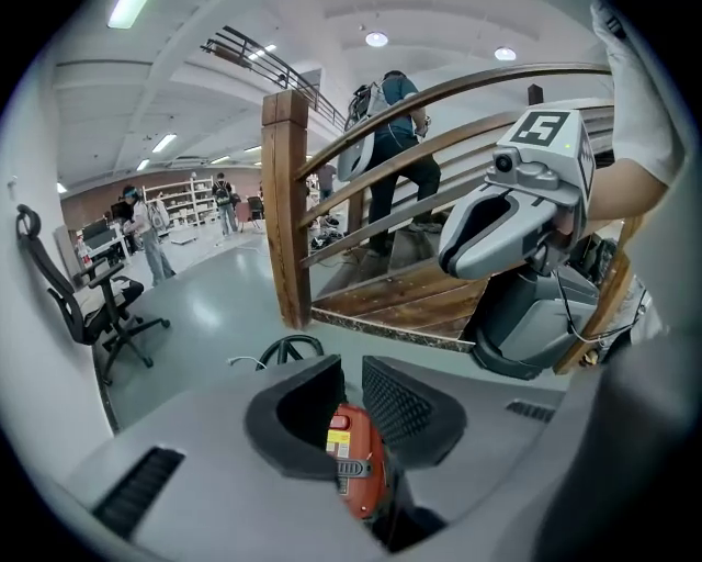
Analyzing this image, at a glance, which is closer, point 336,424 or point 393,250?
point 336,424

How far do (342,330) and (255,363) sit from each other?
58.2 cm

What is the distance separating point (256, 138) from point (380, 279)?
560.7 cm

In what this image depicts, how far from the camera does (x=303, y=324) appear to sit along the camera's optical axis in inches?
41.01

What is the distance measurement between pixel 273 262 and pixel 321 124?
496.5 centimetres

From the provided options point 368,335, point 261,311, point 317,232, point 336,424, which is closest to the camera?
point 336,424

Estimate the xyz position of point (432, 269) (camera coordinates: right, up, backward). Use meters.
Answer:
(0.403, 0.038, -0.773)

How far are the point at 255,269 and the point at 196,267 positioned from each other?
953 millimetres

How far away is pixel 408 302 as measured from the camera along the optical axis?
89.7cm

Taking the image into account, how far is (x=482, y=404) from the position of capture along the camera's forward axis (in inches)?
1.97

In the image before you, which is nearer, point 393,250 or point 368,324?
point 368,324

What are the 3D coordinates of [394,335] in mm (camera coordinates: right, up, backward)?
(277, -377, -1020)

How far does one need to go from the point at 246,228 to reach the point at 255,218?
437 millimetres

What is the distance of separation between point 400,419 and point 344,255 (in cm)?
224.1

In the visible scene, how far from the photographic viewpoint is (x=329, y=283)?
1.300m

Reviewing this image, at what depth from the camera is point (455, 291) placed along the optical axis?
0.785 meters

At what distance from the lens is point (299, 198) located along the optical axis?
28.13 inches

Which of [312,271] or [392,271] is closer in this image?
[392,271]

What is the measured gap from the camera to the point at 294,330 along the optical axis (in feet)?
3.421

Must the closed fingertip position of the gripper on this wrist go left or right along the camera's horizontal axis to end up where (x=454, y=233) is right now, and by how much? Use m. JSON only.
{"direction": "right", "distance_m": 0.081}

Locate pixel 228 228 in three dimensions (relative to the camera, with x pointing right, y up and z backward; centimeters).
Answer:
(-334.2, 131.7, -381.0)

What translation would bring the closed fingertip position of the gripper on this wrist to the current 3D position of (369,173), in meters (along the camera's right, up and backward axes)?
(0.059, 0.449, -0.463)

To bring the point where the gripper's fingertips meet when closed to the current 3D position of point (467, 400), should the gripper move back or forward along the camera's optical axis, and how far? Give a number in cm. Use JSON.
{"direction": "back", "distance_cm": 5.5}

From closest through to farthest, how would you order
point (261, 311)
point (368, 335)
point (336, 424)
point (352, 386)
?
point (336, 424) < point (352, 386) < point (368, 335) < point (261, 311)

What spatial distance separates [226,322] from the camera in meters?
1.035

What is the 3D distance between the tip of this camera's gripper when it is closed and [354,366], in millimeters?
871

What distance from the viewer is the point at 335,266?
2.009 meters
